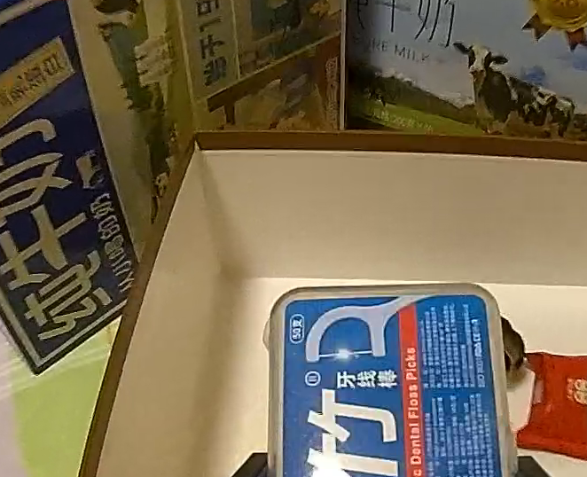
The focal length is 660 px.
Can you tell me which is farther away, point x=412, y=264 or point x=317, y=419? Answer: Point x=412, y=264 is further away.
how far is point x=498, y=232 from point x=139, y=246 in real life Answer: Looks like 21.7 centimetres.
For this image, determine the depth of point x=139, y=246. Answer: I'd say 40.0 centimetres.
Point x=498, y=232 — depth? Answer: Close to 37.8 centimetres.
